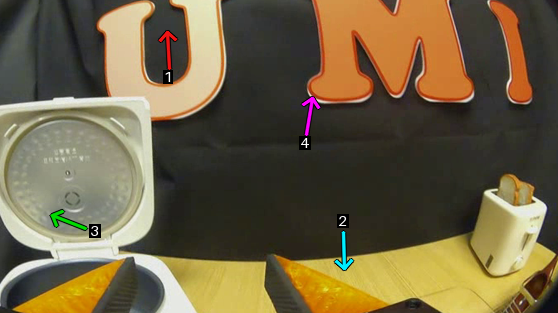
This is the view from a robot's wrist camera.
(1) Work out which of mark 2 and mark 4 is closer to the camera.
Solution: mark 4
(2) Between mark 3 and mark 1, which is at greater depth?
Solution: mark 1
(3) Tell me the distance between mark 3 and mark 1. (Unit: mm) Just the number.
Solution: 433
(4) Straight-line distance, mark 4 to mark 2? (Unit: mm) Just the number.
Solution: 397
